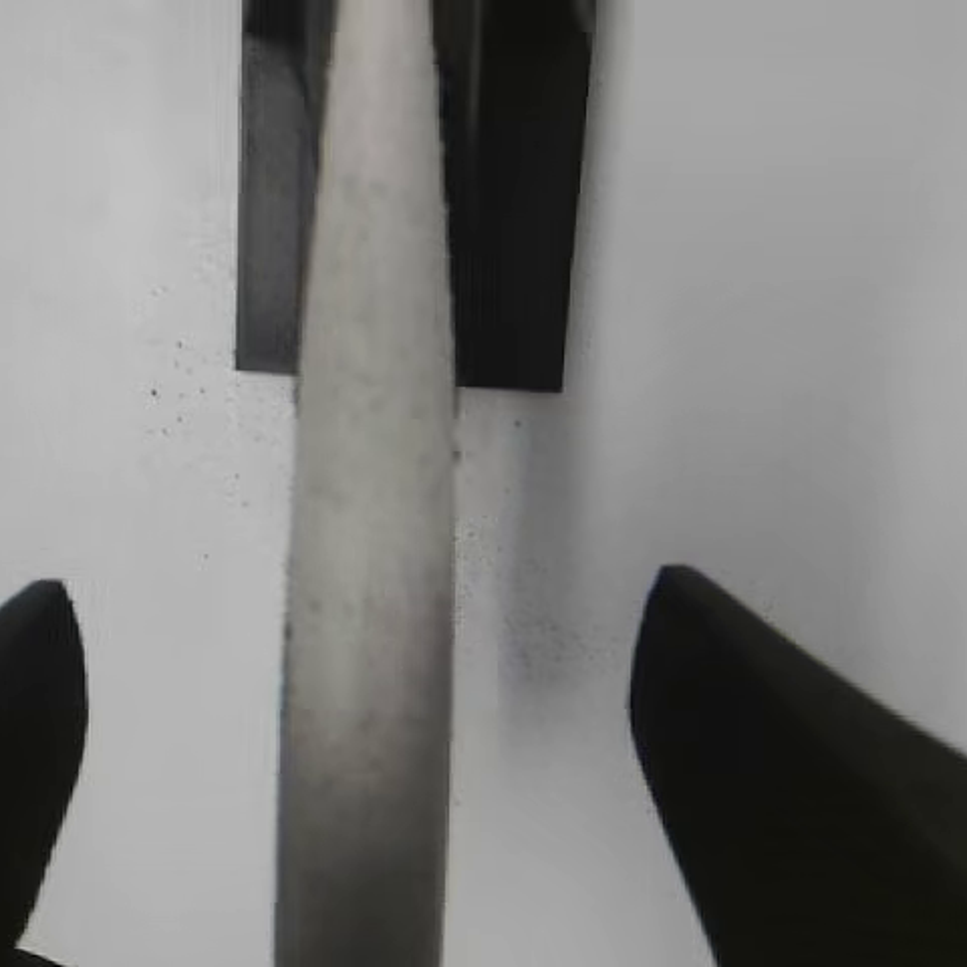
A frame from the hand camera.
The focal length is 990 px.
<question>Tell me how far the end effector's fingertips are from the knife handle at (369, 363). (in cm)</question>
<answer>4.2 cm.</answer>
